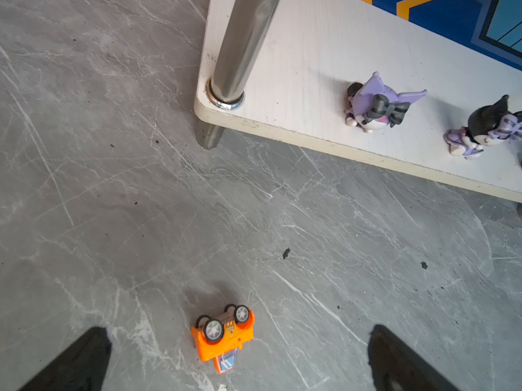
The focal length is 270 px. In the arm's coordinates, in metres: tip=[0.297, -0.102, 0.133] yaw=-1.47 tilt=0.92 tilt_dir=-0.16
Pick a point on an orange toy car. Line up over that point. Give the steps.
Orange toy car: pixel (222, 333)
Spot straight below the gripper: (183, 327)
Error right in the picture ≈ 0.021 m
Error up in the picture ≈ -0.002 m
Picture right, in the arm's axes = (cos(yaw), sin(yaw)) = (cos(-1.47), sin(-1.47)) = (0.101, -0.995)
Picture up, in the arm's axes = (-sin(yaw), cos(yaw)) = (0.995, 0.101)
Move = error right × picture right + error up × picture up = 0.021 × (0.101, -0.995) + (-0.002) × (0.995, 0.101) = (0.000, -0.021) m
Goal = tip + move = (0.297, -0.102) + (0.000, -0.021) = (0.297, -0.123) m
Length of the move = √(0.000² + (-0.021)²) = 0.021 m
Lined up before the move (within 0.02 m)? 0.021 ≥ 0.02, so no
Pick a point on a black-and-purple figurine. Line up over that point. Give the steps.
Black-and-purple figurine: pixel (494, 125)
Spot straight below the gripper: (183, 327)
Error right in the picture ≈ 0.238 m
Error up in the picture ≈ 0.146 m
Picture right, in the arm's axes = (cos(yaw), sin(yaw)) = (cos(-1.47), sin(-1.47)) = (0.101, -0.995)
Picture up, in the arm's axes = (-sin(yaw), cos(yaw)) = (0.995, 0.101)
Move = error right × picture right + error up × picture up = 0.238 × (0.101, -0.995) + 0.146 × (0.995, 0.101) = (0.169, -0.222) m
Goal = tip + move = (0.297, -0.102) + (0.169, -0.222) = (0.466, -0.324) m
Length of the move = √(0.169² + (-0.222)²) = 0.279 m
Lined up before the move (within 0.02 m)? 0.279 ≥ 0.02, so no
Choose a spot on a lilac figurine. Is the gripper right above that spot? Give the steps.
Lilac figurine: pixel (378, 109)
Spot straight below the gripper: (183, 327)
Error right in the picture ≈ 0.116 m
Error up in the picture ≈ 0.138 m
Picture right, in the arm's axes = (cos(yaw), sin(yaw)) = (cos(-1.47), sin(-1.47)) = (0.101, -0.995)
Picture up, in the arm's axes = (-sin(yaw), cos(yaw)) = (0.995, 0.101)
Move = error right × picture right + error up × picture up = 0.116 × (0.101, -0.995) + 0.138 × (0.995, 0.101) = (0.149, -0.101) m
Goal = tip + move = (0.297, -0.102) + (0.149, -0.101) = (0.446, -0.203) m
Length of the move = √(0.149² + (-0.101)²) = 0.180 m
Lined up (within 0.02 m)? 0.180 ≥ 0.02, so no
